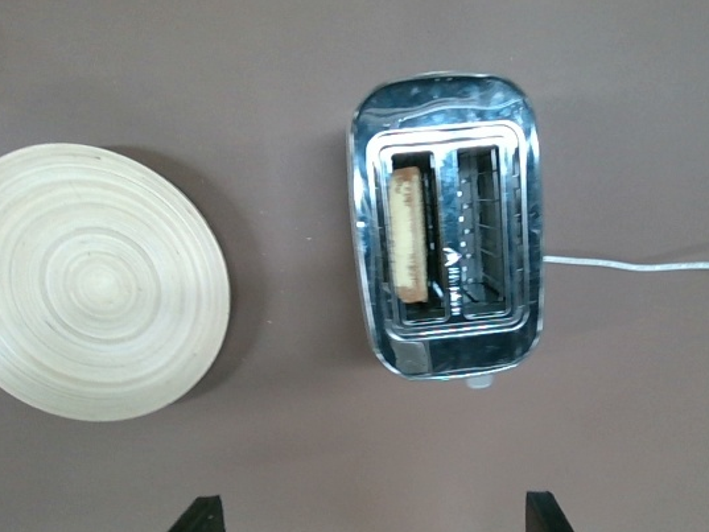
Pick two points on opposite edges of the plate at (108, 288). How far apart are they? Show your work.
Real span: about 30.1 cm
Opposite edges: (106, 151), (106, 420)
Apparent span = 420 - 151 = 269 px
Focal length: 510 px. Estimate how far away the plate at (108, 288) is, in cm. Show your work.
Distance from the camera = focal length * real span / apparent span = 510 * 30.1 / 269 = 57.1 cm
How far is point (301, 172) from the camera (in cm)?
56.9
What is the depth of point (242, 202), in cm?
57.3
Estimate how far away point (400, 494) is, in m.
0.67
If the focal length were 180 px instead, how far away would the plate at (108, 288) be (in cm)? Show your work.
Distance from the camera = focal length * real span / apparent span = 180 * 30.1 / 269 = 20.1 cm
